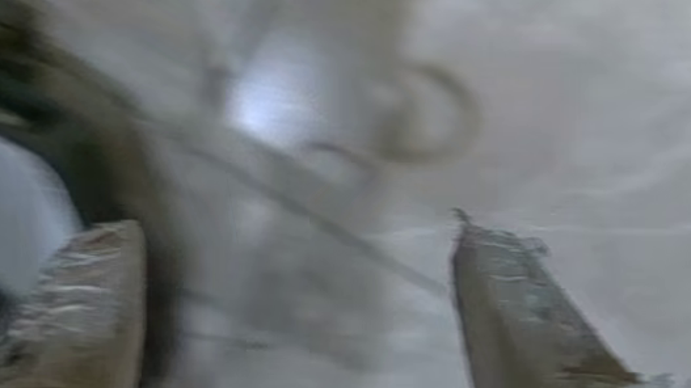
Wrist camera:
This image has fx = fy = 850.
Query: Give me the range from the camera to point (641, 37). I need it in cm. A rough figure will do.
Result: Roughly 66 cm
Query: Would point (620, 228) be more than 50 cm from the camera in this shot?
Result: Yes
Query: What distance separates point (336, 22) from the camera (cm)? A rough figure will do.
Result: Roughly 67 cm
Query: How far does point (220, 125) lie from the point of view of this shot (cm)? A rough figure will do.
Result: Roughly 70 cm
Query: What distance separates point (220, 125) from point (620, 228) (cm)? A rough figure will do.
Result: Roughly 33 cm
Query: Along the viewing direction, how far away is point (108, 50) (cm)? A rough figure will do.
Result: Roughly 69 cm
